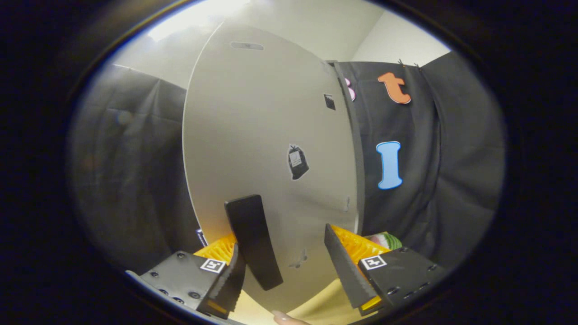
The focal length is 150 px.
- What's the spatial distance between the surface at 358,69 and the surface at 171,127?
(1) 48 inches (2) 33 inches (3) 23 inches (4) 69 inches
- (1)
- Which of these two is further from the camera: the surface at 398,86, the surface at 171,127?
(1) the surface at 398,86 (2) the surface at 171,127
- (2)
- distance the surface at 388,122 and the surface at 398,86
(1) 16 inches (2) 6 inches (3) 8 inches (4) 11 inches
- (4)
